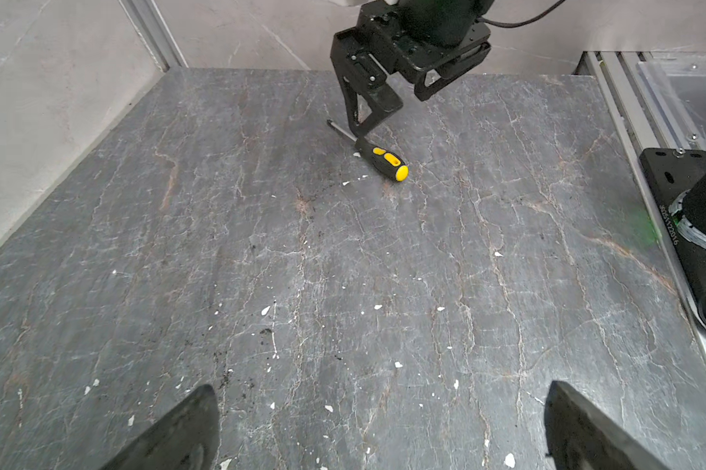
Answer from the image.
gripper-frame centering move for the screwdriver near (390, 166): 15 mm right, then 27 mm down
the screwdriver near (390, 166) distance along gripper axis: 310 mm
